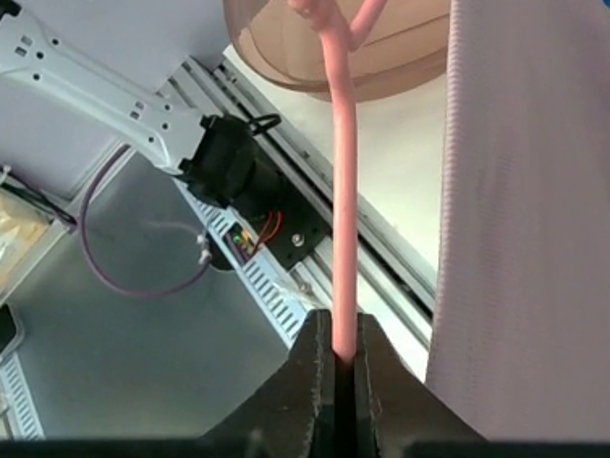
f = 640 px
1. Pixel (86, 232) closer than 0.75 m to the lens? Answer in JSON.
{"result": false}
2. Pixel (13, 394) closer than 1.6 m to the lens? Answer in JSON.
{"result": true}
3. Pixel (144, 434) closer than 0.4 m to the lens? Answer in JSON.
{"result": false}
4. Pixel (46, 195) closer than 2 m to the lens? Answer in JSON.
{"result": true}
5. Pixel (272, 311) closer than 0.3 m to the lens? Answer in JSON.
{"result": false}
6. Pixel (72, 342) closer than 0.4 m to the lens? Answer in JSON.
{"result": false}
